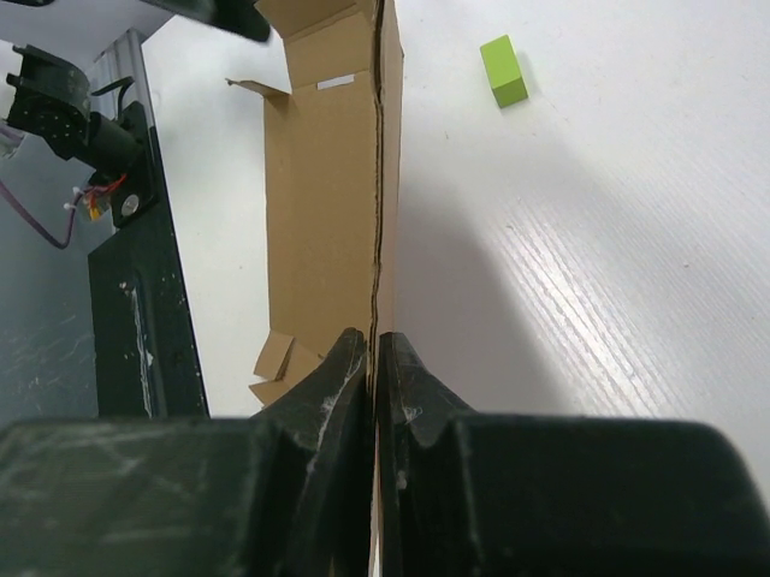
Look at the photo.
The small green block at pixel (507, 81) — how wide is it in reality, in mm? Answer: 24 millimetres
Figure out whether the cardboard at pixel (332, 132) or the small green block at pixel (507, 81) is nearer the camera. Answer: the cardboard
